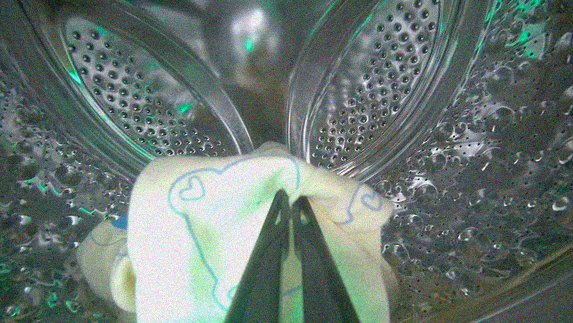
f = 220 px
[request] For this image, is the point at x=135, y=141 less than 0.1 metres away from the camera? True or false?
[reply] false
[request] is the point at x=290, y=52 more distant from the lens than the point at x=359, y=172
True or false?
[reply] false
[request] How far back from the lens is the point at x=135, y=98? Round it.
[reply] 0.26 metres
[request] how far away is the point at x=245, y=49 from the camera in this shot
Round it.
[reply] 0.25 metres
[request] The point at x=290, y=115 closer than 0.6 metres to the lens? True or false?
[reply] true
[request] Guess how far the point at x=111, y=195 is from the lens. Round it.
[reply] 0.24 metres
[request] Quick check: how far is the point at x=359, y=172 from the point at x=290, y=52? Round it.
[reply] 0.18 metres
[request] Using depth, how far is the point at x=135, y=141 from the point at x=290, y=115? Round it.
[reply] 0.21 metres
